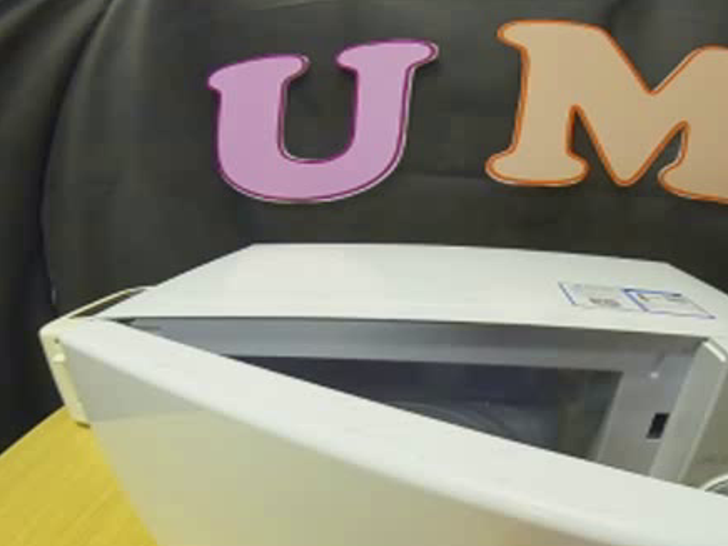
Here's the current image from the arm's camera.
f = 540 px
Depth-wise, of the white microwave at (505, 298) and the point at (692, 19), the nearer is the white microwave at (505, 298).
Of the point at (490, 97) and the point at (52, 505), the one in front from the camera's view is the point at (52, 505).
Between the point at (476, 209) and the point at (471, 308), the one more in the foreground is the point at (471, 308).
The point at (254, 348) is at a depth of 29cm.
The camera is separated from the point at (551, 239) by 65cm.
